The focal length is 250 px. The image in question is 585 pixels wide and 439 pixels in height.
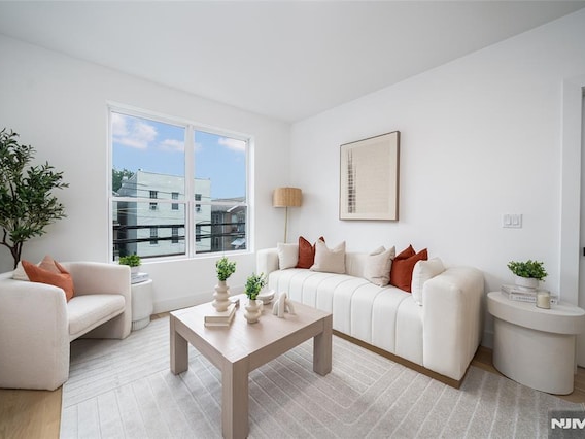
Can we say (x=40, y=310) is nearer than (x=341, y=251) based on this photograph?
Yes

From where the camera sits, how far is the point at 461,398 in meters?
1.65

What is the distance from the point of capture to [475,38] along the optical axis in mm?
2222

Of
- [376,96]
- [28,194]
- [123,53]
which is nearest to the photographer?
[28,194]

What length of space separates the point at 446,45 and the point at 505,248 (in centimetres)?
191

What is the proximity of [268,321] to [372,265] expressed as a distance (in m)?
1.36

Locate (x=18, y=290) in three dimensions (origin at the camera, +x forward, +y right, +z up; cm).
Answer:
(156, -182, -46)

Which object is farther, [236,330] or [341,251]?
[341,251]

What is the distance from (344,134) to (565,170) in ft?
7.27

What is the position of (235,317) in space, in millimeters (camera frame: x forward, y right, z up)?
(1812, -428, -727)

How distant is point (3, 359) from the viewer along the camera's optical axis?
156 cm

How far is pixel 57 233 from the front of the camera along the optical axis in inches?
91.8

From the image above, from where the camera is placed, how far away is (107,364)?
1.89 meters

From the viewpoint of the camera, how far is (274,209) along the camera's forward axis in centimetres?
410

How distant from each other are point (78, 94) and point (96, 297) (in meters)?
2.05

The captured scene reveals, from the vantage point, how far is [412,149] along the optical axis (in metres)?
2.83

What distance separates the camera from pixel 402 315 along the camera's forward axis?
2.00 metres

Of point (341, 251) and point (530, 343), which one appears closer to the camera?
point (530, 343)

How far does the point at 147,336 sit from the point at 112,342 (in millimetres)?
284

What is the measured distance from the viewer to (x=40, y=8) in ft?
6.01

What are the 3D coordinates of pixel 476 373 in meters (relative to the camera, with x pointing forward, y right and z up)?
(1.93, 1.39, -1.17)

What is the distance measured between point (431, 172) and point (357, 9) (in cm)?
167

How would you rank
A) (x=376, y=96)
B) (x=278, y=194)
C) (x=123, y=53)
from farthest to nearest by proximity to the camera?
(x=278, y=194) → (x=376, y=96) → (x=123, y=53)
